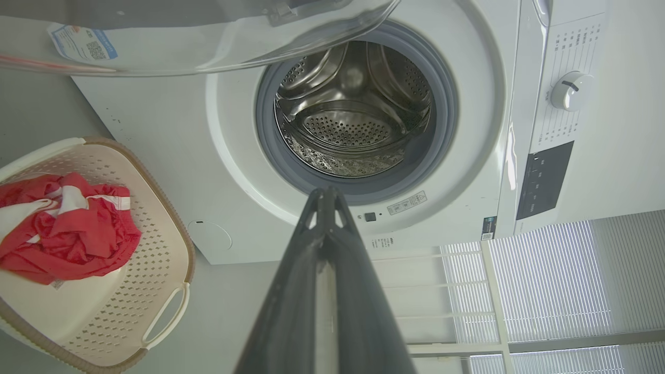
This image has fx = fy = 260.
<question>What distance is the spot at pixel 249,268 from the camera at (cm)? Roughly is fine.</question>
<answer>~91 cm</answer>
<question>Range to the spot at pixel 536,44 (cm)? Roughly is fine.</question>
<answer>~34 cm</answer>
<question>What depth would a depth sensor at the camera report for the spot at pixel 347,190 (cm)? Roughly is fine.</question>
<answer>~54 cm</answer>
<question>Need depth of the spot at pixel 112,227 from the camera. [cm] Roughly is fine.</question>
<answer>~41 cm</answer>
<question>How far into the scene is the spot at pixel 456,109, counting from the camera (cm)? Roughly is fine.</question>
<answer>~41 cm</answer>
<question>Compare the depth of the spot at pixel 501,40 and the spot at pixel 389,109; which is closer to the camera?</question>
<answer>the spot at pixel 501,40</answer>
